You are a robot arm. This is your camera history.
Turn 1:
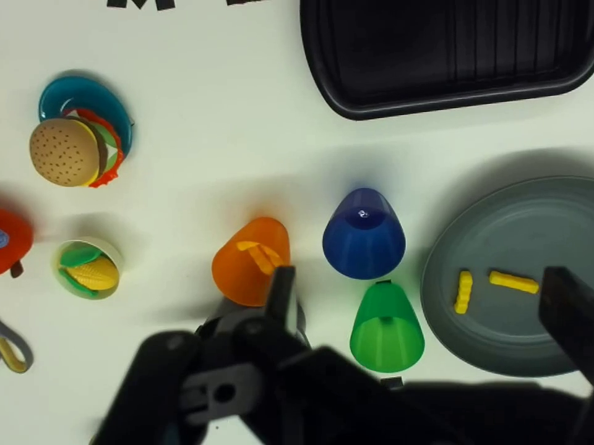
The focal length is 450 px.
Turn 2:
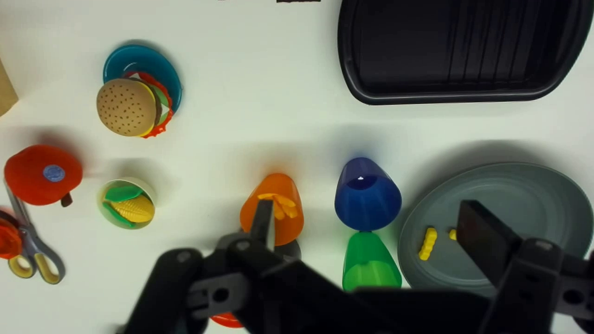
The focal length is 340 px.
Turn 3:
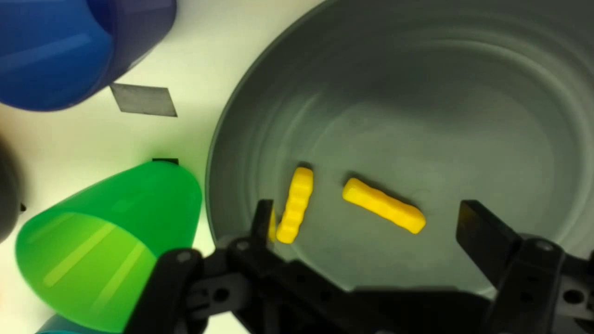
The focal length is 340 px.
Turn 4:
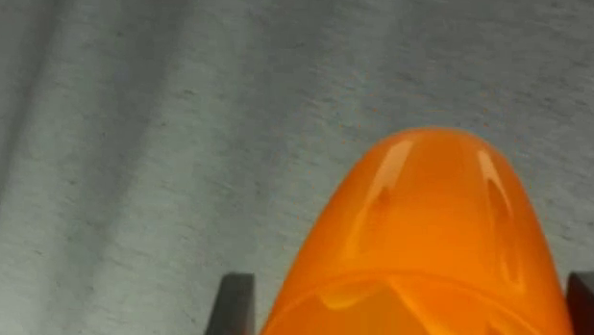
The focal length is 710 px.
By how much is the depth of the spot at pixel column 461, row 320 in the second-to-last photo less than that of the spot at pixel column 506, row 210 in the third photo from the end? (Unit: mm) 393 millimeters.
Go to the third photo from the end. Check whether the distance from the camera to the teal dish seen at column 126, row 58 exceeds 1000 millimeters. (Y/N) N.
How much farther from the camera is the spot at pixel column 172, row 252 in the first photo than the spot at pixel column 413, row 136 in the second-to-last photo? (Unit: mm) 360 millimeters.
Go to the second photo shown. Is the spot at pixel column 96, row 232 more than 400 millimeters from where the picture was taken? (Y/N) Y.
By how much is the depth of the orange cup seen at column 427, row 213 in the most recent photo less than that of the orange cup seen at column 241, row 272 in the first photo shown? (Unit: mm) 339 millimeters.
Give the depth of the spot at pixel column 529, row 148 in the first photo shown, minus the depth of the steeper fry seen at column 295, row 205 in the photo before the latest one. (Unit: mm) 225 millimeters.
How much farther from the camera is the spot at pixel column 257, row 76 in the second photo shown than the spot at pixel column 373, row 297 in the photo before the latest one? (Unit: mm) 332 millimeters.
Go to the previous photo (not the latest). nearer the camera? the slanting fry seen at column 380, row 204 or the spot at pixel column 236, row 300 The spot at pixel column 236, row 300.
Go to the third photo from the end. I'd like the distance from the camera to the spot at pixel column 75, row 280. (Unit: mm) 596 millimeters.
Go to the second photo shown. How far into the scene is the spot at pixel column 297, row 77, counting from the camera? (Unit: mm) 421 millimeters.
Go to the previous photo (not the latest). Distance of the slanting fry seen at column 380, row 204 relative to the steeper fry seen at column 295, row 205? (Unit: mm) 52 millimeters.
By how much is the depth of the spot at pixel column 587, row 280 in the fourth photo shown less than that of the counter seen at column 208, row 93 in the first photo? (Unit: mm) 307 millimeters.
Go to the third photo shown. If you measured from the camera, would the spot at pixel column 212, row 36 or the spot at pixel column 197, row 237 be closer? The spot at pixel column 212, row 36.
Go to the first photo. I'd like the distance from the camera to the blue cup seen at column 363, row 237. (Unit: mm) 487 millimeters.
